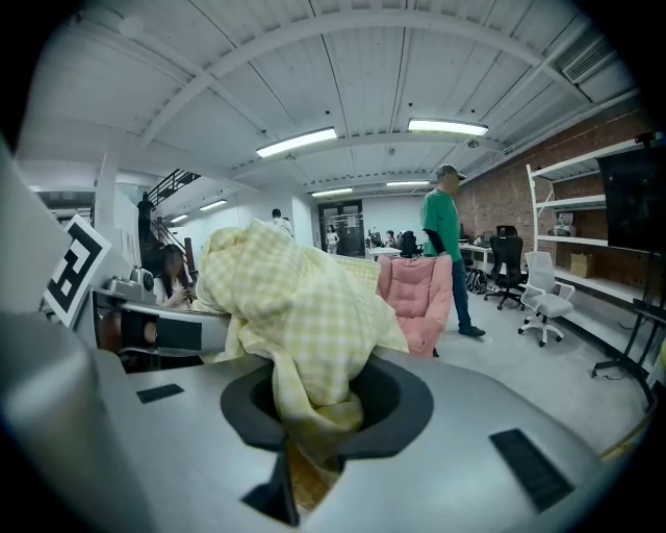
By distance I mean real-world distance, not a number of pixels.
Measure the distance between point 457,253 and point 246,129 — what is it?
3.187 metres

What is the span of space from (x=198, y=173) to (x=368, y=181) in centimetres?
424.6

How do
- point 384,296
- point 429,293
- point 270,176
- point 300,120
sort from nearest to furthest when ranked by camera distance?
point 429,293 < point 384,296 < point 300,120 < point 270,176

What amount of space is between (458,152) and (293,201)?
431.6 cm

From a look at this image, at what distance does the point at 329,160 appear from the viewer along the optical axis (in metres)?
3.289

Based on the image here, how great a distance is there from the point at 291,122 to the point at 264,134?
0.536 m

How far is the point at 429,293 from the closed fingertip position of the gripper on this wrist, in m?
1.235

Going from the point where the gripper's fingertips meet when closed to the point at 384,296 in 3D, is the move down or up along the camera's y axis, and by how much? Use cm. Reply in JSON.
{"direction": "down", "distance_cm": 21.9}

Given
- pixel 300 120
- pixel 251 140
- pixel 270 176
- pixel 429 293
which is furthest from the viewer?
pixel 270 176

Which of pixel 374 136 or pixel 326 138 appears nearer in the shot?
pixel 326 138

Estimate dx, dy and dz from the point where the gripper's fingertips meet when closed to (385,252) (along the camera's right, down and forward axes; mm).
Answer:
(1026, -264, 2827)

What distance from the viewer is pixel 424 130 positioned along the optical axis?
2046 millimetres

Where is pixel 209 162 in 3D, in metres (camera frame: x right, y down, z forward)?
(-2.452, -2.009, 2.350)

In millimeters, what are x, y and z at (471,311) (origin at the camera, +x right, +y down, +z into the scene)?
(1901, 661, 1684)

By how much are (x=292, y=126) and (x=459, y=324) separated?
11.330ft

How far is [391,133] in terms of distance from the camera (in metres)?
2.200

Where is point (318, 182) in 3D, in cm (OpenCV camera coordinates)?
(-42.3, -252.0, 459.2)

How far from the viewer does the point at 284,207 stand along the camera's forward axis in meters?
4.132

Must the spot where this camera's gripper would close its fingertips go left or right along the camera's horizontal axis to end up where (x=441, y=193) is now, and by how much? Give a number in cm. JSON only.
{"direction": "right", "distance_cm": 98.4}

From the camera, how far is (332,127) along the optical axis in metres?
1.642

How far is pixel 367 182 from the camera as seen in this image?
14.174ft

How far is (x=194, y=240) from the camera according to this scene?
4941mm

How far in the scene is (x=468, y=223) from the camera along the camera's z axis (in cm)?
353.4

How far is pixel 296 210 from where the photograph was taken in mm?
4294

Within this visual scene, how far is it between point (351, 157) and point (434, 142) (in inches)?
70.63

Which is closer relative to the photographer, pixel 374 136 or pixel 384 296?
pixel 384 296

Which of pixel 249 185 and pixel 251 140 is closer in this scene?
pixel 251 140
